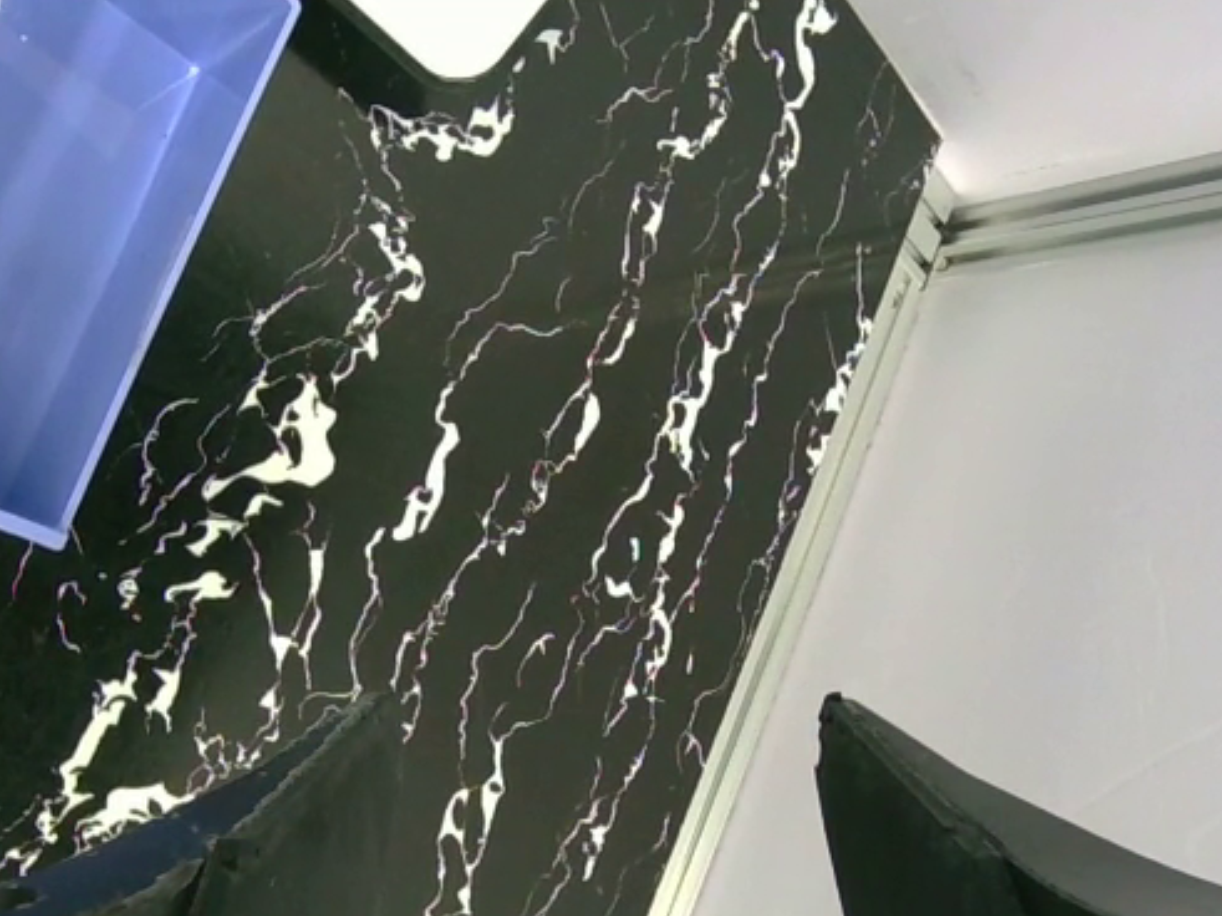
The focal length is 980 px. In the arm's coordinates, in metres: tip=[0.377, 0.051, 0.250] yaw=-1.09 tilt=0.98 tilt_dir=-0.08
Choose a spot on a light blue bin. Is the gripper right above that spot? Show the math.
Light blue bin: at (16, 182)
Spot straight below the gripper: (178, 603)
Offset right in the picture ~ -0.044 m
Offset up in the picture ~ 0.131 m
Picture right, in the arm's axes = (cos(yaw), sin(yaw)) = (cos(-1.09), sin(-1.09)) = (0.462, -0.887)
Picture up, in the arm's axes = (-sin(yaw), cos(yaw)) = (0.887, 0.462)
Move = offset right * picture right + offset up * picture up = -0.044 * (0.462, -0.887) + 0.131 * (0.887, 0.462) = (0.096, 0.100) m
New position = tip + move = (0.377, 0.051) + (0.096, 0.100) = (0.473, 0.151) m
Distance to move = sqrt(0.096**2 + 0.100**2) = 0.139 m
Lined up (within 0.02 m)? 0.139 >= 0.02, so no
